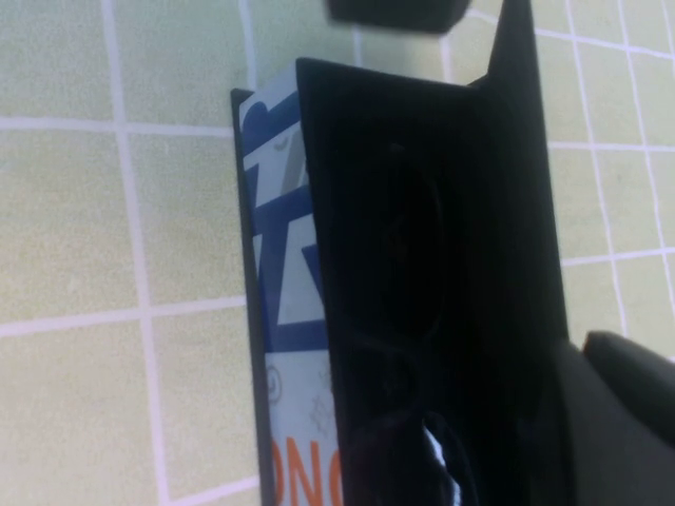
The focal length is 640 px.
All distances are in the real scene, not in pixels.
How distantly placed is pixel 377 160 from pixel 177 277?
2.50 inches

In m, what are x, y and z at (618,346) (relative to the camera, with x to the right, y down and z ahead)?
(0.047, 0.013, 0.108)

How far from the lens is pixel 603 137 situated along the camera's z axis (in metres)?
0.278

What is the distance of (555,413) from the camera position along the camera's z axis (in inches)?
3.50

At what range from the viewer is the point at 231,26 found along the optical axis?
185 mm

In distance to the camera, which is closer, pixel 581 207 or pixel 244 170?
pixel 244 170

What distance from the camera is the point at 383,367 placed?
6.33 inches

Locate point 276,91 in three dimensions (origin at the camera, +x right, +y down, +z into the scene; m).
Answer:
(-0.015, -0.044, 0.160)

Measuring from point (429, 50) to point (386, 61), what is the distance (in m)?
0.023

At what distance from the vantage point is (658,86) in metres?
0.305

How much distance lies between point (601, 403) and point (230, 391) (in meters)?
0.104

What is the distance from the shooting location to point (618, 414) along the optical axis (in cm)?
8.7

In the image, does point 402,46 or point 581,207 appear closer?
point 402,46

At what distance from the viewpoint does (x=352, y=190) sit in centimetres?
17.5

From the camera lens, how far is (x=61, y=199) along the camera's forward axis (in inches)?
6.02

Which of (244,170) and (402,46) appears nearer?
(244,170)

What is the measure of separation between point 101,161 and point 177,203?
2.1 cm
